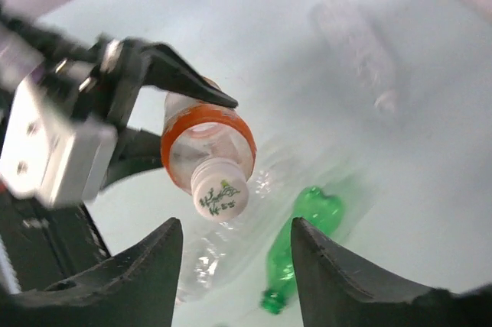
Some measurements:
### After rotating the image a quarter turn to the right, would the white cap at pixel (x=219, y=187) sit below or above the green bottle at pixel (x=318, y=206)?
above

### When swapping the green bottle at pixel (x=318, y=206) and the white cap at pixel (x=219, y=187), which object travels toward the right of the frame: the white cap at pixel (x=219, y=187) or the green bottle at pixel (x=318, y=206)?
the white cap

